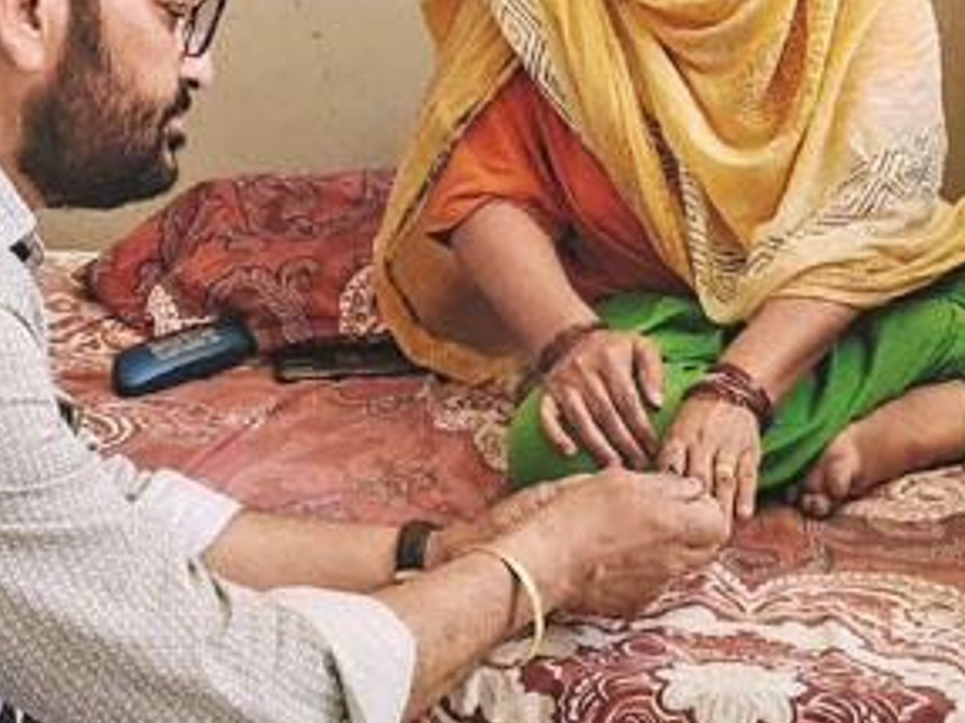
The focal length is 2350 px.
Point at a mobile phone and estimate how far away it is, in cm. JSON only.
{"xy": [341, 358], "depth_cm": 235.3}
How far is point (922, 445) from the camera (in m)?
2.04
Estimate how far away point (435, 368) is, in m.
2.30
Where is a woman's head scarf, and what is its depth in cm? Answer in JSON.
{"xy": [694, 65], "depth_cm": 219.6}
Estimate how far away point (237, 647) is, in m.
1.44
